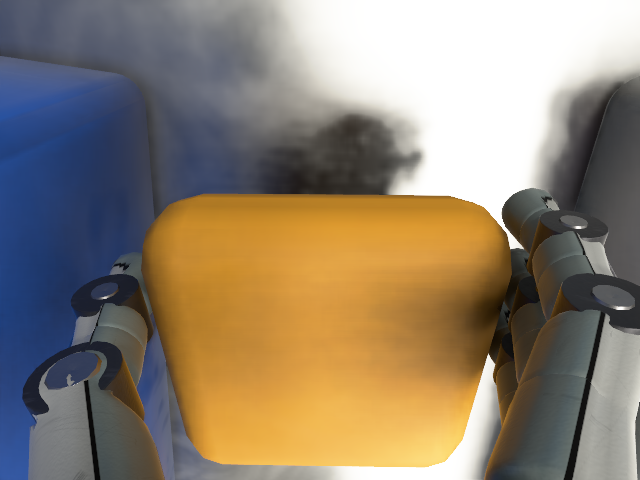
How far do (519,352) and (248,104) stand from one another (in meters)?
0.124

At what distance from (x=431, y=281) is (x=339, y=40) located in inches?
3.77

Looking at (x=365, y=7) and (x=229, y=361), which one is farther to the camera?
(x=365, y=7)

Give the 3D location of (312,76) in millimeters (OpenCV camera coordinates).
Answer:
(-3, -61, 148)

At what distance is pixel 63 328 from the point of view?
11.5 centimetres

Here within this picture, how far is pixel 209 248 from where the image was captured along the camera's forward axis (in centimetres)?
9.5

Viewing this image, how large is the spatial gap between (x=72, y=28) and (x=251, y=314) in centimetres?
12.5

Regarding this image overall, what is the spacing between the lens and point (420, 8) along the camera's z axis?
0.137m

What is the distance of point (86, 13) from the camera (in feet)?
0.457

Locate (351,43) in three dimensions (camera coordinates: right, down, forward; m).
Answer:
(0.011, -0.070, 0.142)

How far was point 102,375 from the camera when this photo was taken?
78mm

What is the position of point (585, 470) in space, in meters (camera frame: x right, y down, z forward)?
(0.028, 0.024, 0.042)

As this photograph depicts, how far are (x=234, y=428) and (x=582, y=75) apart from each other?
17.3 centimetres

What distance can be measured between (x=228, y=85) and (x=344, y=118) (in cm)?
4.6

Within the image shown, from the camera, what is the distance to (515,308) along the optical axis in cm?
10.2

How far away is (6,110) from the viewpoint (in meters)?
0.093

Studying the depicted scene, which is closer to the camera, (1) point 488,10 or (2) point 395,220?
(2) point 395,220

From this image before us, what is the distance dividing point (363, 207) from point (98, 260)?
0.089 m

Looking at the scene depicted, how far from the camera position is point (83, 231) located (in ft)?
0.389

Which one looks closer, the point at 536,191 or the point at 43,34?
the point at 536,191

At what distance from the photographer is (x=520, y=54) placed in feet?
0.469
